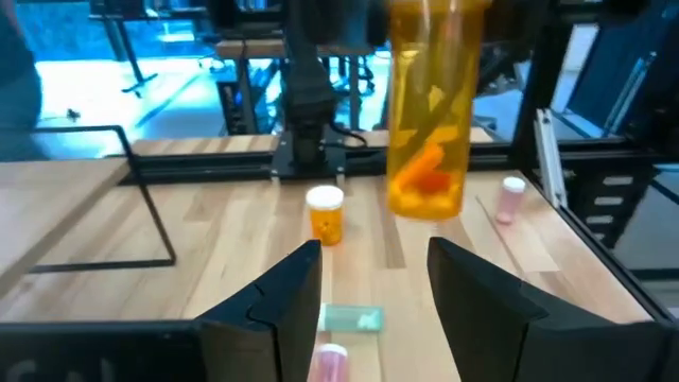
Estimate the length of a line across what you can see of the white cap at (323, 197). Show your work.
True span: about 4.6 cm
Edges: (306, 197), (343, 197)
Span in the image = 343 - 306 = 37 px
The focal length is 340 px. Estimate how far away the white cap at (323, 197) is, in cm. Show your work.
Distance = focal length * true span / span in the image = 340 * 4.6 / 37 = 42.3 cm
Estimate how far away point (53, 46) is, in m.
3.923
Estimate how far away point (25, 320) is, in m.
0.359
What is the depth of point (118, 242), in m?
0.460
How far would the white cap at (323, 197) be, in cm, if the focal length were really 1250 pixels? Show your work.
Distance = focal length * true span / span in the image = 1250 * 4.6 / 37 = 155.4 cm
